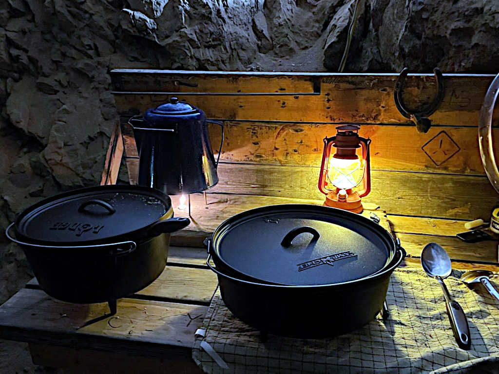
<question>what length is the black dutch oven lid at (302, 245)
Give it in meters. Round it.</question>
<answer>0.4</answer>
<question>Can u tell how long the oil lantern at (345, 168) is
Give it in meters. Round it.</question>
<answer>0.2</answer>
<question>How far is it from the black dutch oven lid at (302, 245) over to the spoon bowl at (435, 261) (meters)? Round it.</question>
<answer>0.4</answer>
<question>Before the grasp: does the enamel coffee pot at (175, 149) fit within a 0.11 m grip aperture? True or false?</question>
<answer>False</answer>
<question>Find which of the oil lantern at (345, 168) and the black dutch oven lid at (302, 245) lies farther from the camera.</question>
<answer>oil lantern</answer>
